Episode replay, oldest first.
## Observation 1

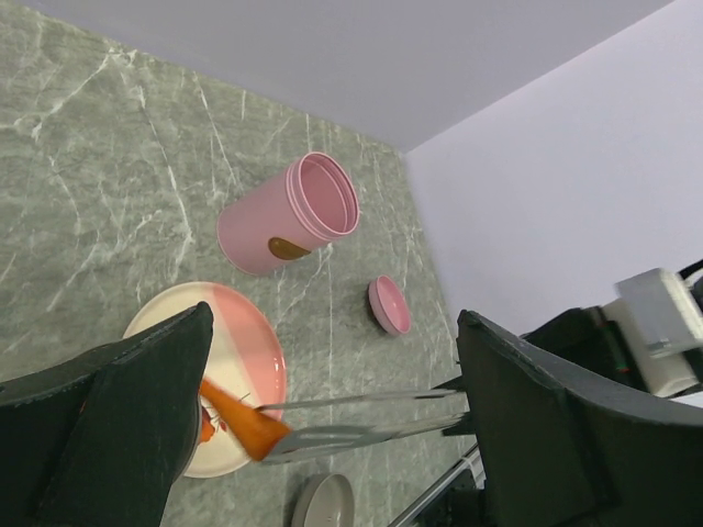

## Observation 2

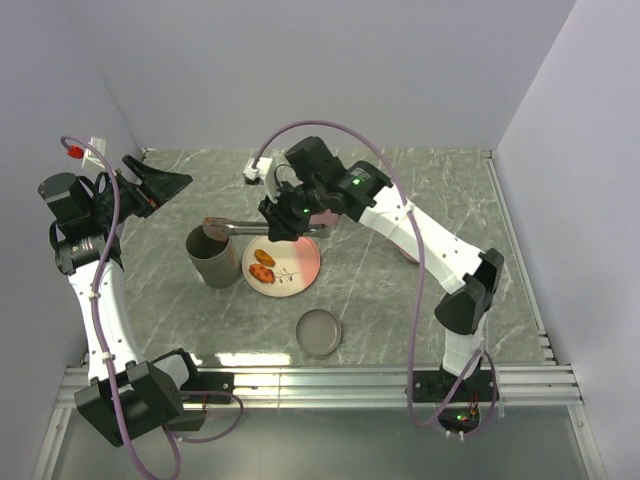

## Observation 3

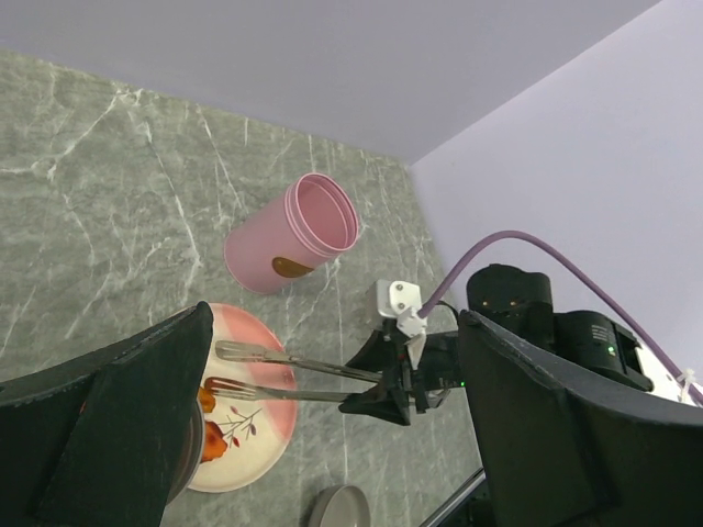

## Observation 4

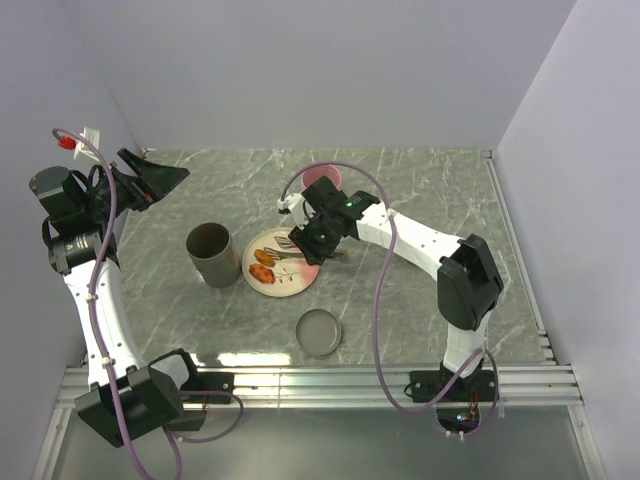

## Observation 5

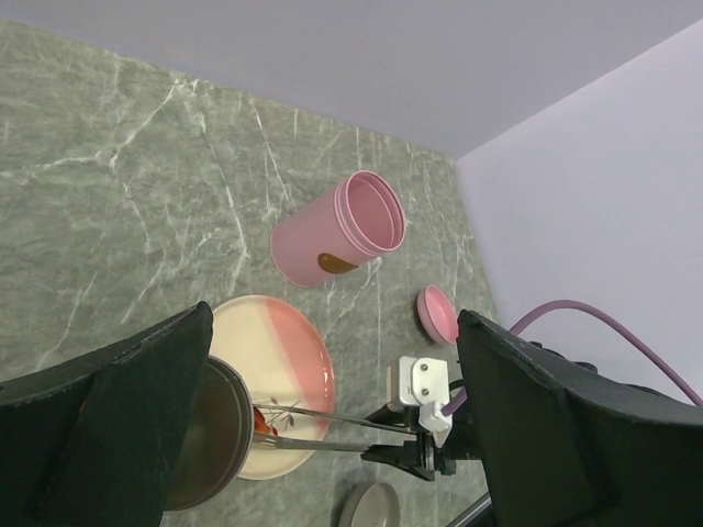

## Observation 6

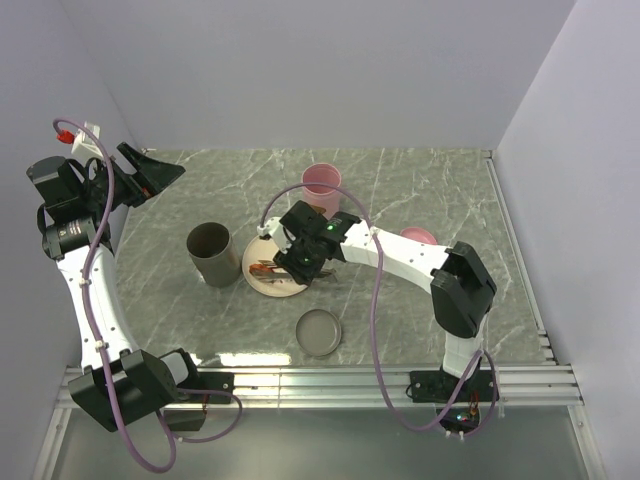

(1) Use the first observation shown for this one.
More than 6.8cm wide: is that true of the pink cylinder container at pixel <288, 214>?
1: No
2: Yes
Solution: 2
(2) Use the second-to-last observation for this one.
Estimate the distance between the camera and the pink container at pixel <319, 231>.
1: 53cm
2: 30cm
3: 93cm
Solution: 1
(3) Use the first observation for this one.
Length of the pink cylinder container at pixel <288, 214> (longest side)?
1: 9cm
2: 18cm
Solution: 2
